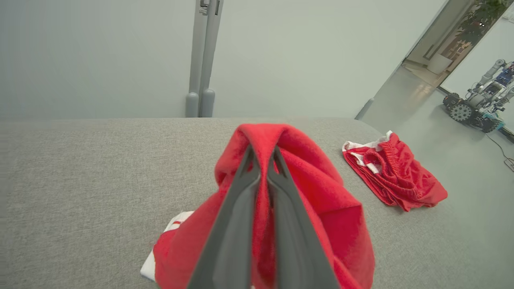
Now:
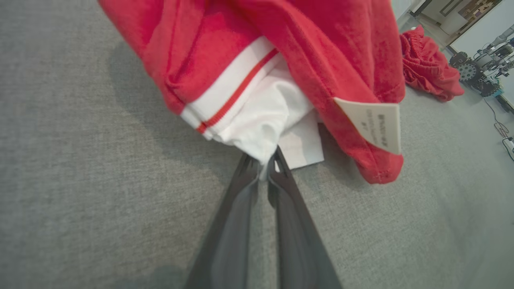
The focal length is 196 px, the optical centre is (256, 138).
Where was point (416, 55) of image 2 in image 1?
[392, 171]
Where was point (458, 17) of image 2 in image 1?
[442, 58]
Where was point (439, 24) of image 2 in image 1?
[425, 66]
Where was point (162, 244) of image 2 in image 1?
out of view
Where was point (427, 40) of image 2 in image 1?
[402, 149]
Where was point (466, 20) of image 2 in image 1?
[450, 59]
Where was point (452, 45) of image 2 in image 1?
[442, 85]
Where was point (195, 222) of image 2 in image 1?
out of view
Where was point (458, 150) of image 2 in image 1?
[447, 273]
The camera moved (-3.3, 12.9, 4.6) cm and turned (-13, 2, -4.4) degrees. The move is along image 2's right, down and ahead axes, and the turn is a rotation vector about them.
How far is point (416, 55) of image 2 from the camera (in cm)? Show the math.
Same point in image 1: (392, 171)
Lens distortion: small
With the camera's turn undone = (392, 171) rotated by (13, -2, 4.4) degrees = (379, 136)
Disparity in y = 136 − 55 = 81 px
Pixels from centre = 136 − 138 = -2 px
Depth = (focal length × move down − pixels from centre × move ahead) / disparity = (196 × 12.9 − (-2) × 4.6) / 81 = (2528.4 − (-9.2)) / 81 = 2537.6 / 81 = 31.3 cm
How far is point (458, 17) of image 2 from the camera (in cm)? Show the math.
Same point in image 1: (442, 58)
Lens distortion: too large to triangulate
Depth by eye ≈ 322.5 cm
